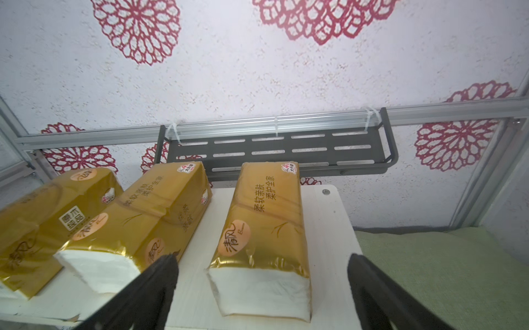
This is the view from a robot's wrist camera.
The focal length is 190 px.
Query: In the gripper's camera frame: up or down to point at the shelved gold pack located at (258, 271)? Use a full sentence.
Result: For pointing at the shelved gold pack located at (258, 271), the required shift in the wrist image is down.
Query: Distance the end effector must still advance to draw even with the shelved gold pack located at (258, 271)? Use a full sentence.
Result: The approach depth from the fingertips to the shelved gold pack located at (258, 271) is about 0.03 metres.
